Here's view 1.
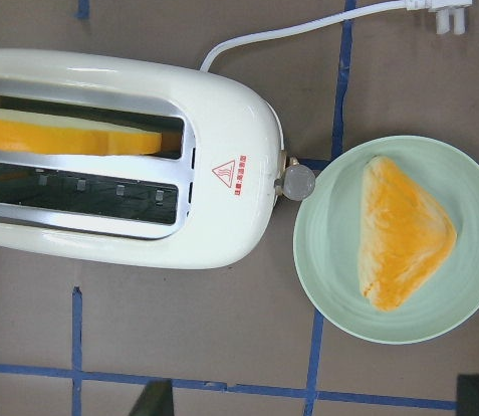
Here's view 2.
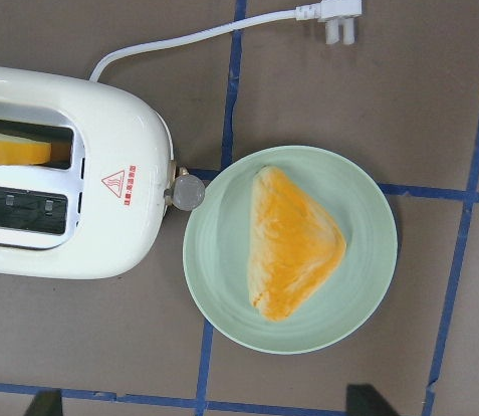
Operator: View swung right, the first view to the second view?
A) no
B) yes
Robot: B) yes
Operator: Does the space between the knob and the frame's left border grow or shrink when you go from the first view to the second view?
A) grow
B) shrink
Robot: B) shrink
